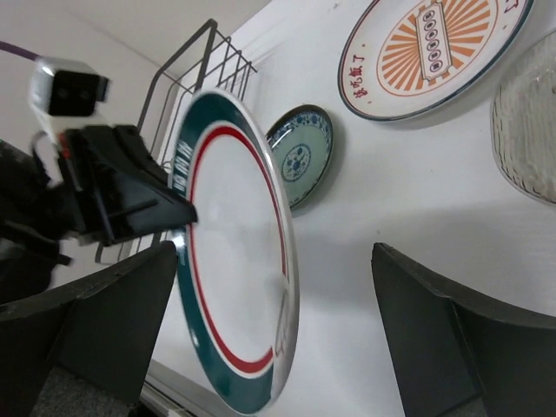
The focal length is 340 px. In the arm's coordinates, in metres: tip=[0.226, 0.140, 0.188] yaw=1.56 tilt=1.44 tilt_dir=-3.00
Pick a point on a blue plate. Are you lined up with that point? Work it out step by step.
Blue plate: pixel (300, 139)
Spot straight below the gripper: (278, 251)
Gap right in the picture ≈ -0.144 m (measured parallel to the ground, though from here the point appears right of the landing spot)
Gap up in the picture ≈ 0.240 m
Picture right, in the arm's axes = (cos(yaw), sin(yaw)) = (cos(1.56), sin(1.56)) = (0.011, 1.000)
Picture up, in the arm's axes = (-sin(yaw), cos(yaw)) = (-1.000, 0.011)
Move = gap right × picture right + gap up × picture up = -0.144 × (0.011, 1.000) + 0.240 × (-1.000, 0.011) = (-0.242, -0.141) m
Goal = tip + move = (0.226, 0.140) + (-0.242, -0.141) = (-0.016, -0.001) m
Length of the move = √((-0.242)² + (-0.141)²) = 0.280 m
Lined up (within 0.02 m)? 0.280 ≥ 0.02, so no
